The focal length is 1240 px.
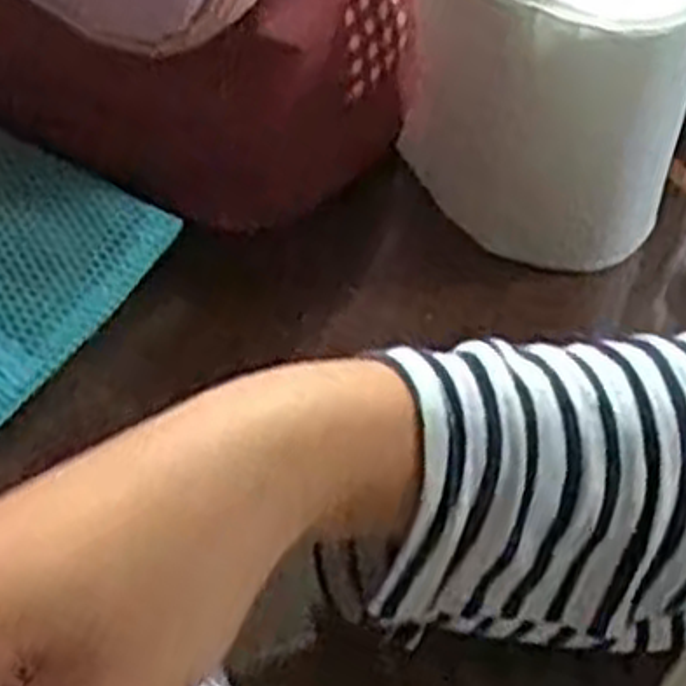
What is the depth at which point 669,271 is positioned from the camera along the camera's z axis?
0.64m

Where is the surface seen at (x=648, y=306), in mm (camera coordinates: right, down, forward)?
(164, -20, 662)

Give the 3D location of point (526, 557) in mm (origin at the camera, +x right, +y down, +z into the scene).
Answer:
(48, 56, 333)

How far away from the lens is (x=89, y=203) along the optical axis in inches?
18.22

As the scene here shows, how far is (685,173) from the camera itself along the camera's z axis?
20.61 inches

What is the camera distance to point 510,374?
0.32 metres

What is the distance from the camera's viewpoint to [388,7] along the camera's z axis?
464 millimetres

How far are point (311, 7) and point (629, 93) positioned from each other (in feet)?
0.37

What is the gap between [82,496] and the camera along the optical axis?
0.28 metres

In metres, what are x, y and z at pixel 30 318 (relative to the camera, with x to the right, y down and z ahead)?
(-0.108, -0.009, 0.437)

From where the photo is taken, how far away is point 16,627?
0.899 ft

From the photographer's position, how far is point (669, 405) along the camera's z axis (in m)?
0.33

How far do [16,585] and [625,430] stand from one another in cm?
15.3

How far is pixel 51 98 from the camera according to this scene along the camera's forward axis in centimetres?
46.2
